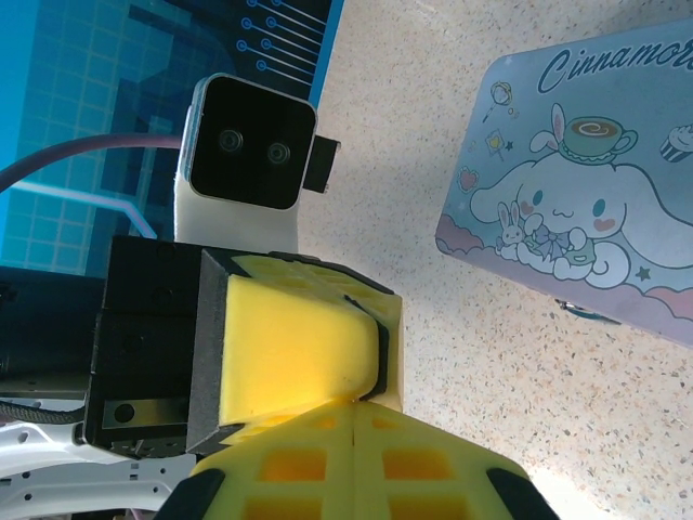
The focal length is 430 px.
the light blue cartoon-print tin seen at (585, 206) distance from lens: 201 millimeters
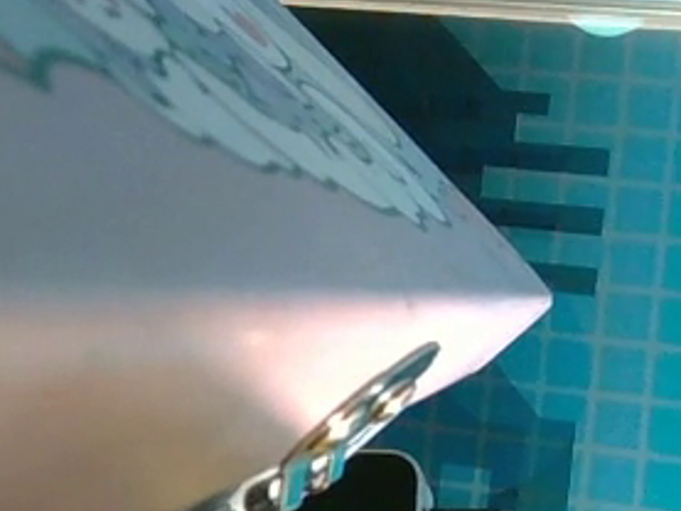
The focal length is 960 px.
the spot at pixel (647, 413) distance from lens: 676 millimeters
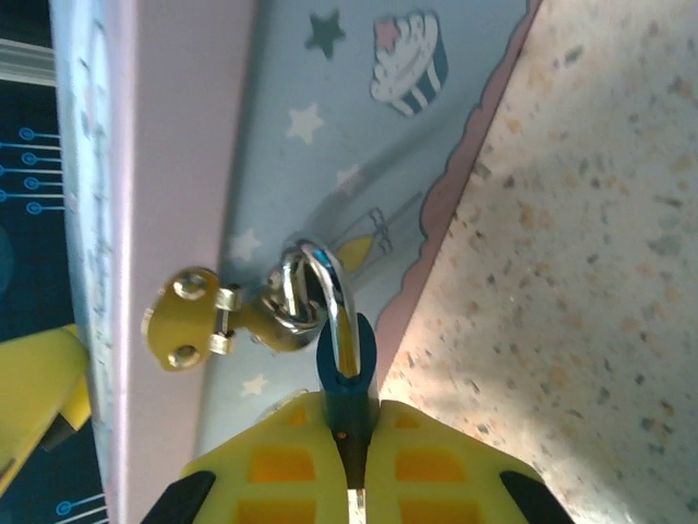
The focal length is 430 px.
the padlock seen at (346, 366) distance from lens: 76 millimeters
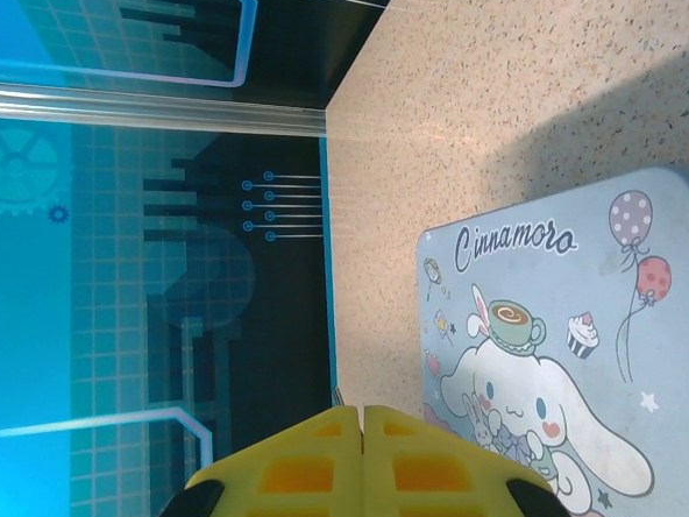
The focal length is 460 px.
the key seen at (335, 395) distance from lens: 773 millimeters
